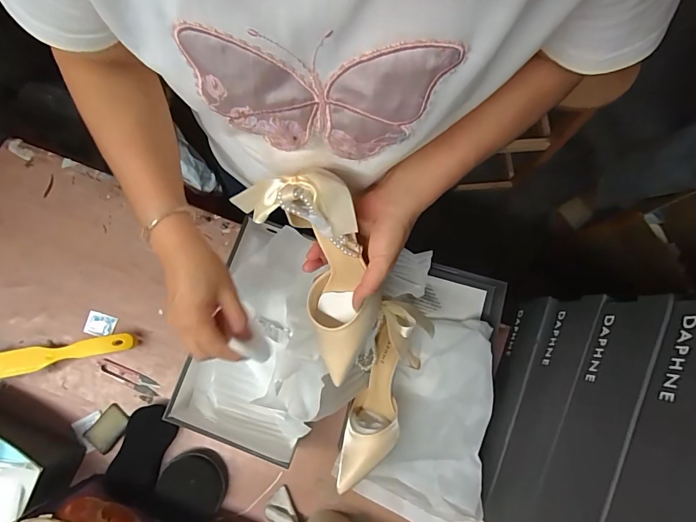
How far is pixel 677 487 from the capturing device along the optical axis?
0.29m

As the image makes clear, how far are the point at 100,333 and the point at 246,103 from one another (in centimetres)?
49.9

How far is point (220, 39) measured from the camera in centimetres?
24.4

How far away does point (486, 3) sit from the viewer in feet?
0.77

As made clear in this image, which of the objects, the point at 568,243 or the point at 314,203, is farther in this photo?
the point at 568,243

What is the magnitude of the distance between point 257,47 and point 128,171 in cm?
20.3

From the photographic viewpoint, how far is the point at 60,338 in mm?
598

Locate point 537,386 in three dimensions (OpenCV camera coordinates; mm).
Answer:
(234, 156, 518)

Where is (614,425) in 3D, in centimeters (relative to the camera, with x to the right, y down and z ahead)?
(23.4, 14.5, 37.3)

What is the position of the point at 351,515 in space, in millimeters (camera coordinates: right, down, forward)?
(3, 371, 590)

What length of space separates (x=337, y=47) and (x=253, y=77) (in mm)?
59

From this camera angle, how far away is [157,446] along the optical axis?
57.0cm

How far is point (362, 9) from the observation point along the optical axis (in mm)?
234

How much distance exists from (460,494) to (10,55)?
1058 mm

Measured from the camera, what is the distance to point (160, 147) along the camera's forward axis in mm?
398

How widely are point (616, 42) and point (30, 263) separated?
30.40 inches

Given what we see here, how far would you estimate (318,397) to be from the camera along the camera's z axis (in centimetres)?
49.3

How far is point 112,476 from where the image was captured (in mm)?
529

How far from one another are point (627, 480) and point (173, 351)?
1.851 ft

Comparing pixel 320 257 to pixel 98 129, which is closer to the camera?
pixel 98 129

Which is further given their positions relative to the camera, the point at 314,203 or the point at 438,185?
the point at 438,185

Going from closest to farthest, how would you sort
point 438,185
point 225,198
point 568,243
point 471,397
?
point 438,185, point 471,397, point 225,198, point 568,243

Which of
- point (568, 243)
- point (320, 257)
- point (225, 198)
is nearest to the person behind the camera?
point (320, 257)
